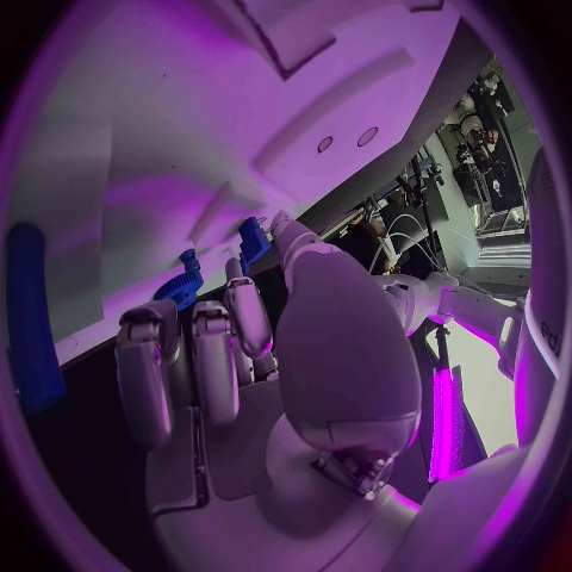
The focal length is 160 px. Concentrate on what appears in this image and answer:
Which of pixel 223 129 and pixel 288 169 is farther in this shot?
pixel 288 169

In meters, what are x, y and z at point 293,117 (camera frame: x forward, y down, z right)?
(0.067, -0.071, 0.006)

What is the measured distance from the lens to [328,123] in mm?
72

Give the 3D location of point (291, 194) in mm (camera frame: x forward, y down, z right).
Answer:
(143, -69, 9)

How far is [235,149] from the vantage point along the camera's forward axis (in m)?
0.068

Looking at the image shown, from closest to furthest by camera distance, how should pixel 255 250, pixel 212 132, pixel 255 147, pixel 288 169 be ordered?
pixel 212 132, pixel 255 147, pixel 288 169, pixel 255 250

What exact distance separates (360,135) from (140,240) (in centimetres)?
16.5

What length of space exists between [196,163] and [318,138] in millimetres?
71

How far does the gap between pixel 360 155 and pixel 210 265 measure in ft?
0.651

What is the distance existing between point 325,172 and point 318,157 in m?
0.035

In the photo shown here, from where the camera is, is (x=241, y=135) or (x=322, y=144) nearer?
(x=241, y=135)

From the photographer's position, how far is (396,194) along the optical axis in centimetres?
107.4

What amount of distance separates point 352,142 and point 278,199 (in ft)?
0.245

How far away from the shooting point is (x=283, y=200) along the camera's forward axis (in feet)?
0.476

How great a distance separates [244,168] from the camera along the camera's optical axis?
84 millimetres

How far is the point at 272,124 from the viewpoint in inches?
2.59

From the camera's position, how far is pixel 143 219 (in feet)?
0.206

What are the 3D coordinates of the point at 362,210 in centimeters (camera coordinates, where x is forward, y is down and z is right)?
(129.3, -54.9, 73.7)

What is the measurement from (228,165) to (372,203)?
4.223ft

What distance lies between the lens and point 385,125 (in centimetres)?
9.6

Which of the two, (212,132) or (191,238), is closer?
(212,132)

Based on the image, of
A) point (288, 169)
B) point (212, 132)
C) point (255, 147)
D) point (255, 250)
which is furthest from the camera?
point (255, 250)

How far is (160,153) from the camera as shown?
0.044 metres
